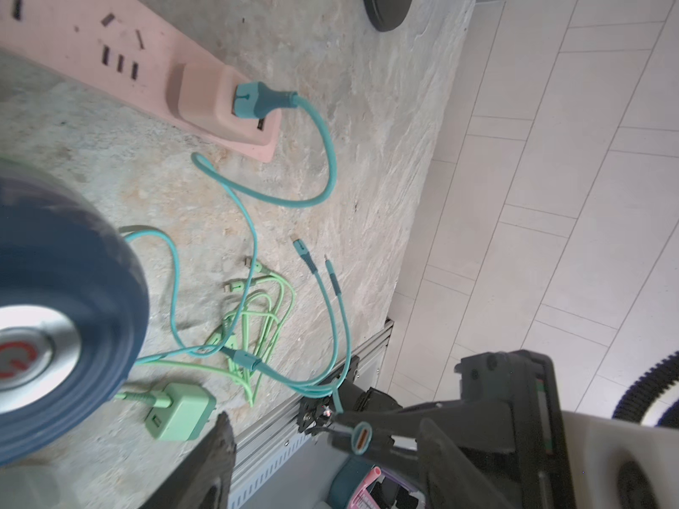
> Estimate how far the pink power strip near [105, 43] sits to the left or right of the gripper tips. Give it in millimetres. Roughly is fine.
Left 103mm.
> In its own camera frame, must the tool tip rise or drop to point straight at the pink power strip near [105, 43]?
Up.
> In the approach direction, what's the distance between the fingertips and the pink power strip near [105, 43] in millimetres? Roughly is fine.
100mm.
